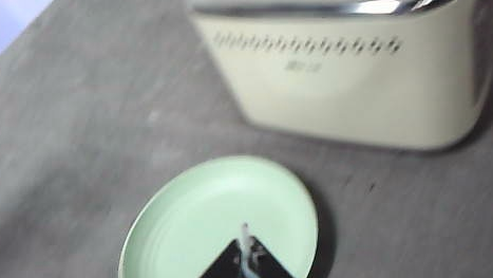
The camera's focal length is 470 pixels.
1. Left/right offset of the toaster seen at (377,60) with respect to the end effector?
Probably 10.1 centimetres to the right.
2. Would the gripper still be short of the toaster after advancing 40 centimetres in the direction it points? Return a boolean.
False
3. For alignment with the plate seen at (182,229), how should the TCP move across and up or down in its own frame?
Move 6.5 centimetres to the left and 17.3 centimetres down.
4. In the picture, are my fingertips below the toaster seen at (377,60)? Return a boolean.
True.
